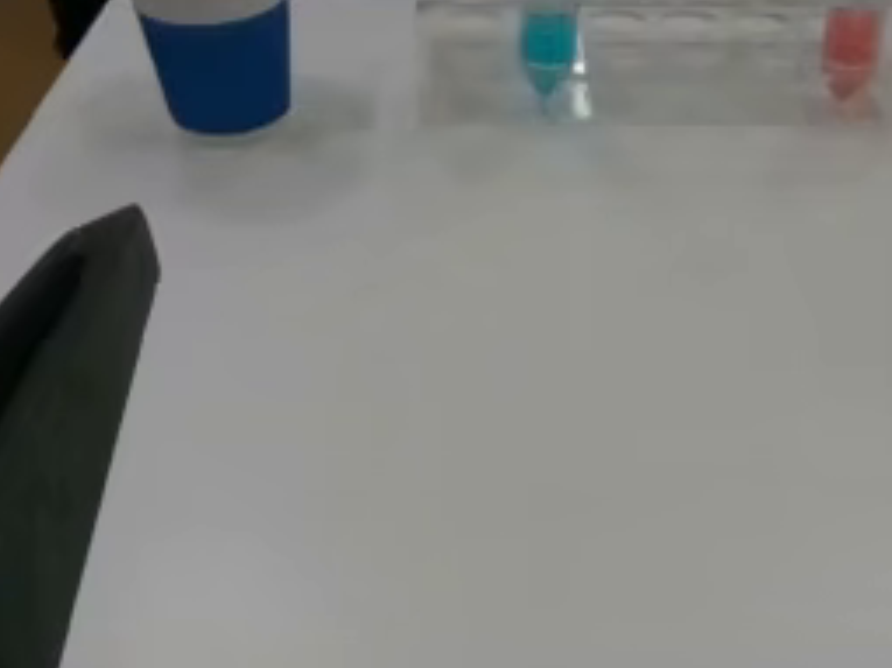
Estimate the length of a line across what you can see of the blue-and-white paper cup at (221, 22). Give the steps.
Real span ≈ 6.5 cm
Edges: (141, 22), (288, 22)
Span in pixels = 288 - 141 = 147 px
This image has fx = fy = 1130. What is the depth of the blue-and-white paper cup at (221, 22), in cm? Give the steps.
Depth = focal length × real span / span in pixels = 1130 × 6.5 / 147 = 50.0 cm
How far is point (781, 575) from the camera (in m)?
0.358
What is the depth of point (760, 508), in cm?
37.8
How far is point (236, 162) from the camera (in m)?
0.537
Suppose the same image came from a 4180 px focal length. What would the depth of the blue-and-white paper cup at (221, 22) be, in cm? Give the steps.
Depth = focal length × real span / span in pixels = 4180 × 6.5 / 147 = 184.8 cm
